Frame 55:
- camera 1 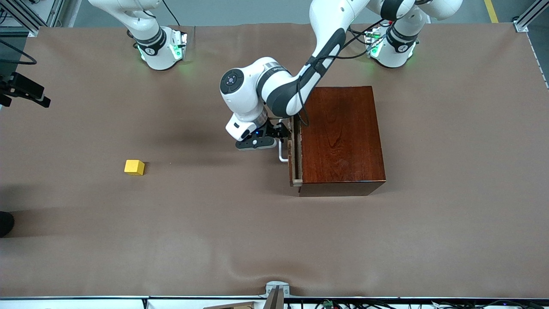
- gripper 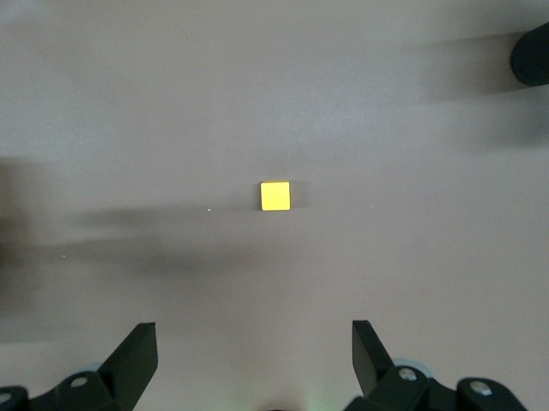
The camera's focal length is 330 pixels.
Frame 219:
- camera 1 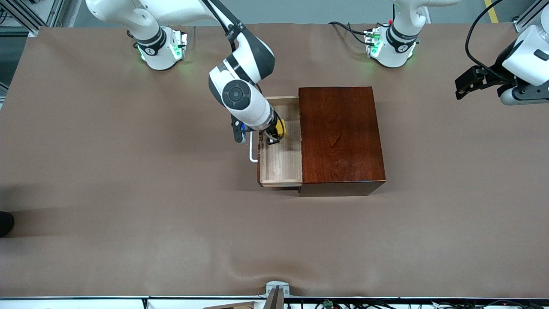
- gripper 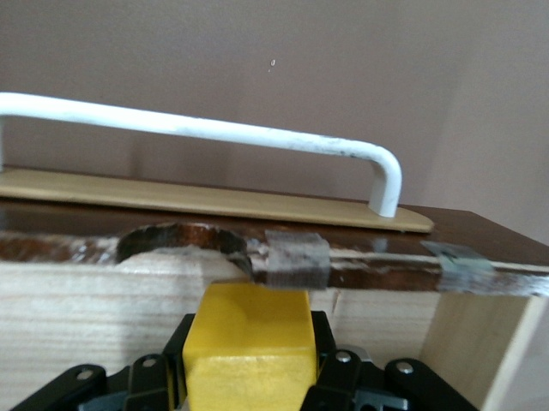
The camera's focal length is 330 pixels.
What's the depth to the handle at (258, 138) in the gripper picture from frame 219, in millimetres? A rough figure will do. 123 millimeters
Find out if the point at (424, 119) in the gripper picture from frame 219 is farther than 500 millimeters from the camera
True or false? false
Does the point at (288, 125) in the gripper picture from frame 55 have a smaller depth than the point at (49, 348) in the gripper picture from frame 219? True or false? false
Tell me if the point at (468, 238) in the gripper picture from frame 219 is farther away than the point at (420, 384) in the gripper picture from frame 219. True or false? true
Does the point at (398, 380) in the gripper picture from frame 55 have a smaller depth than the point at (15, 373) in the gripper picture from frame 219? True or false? true
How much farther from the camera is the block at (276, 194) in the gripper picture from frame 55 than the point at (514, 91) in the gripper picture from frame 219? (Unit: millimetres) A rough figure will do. 291 millimeters
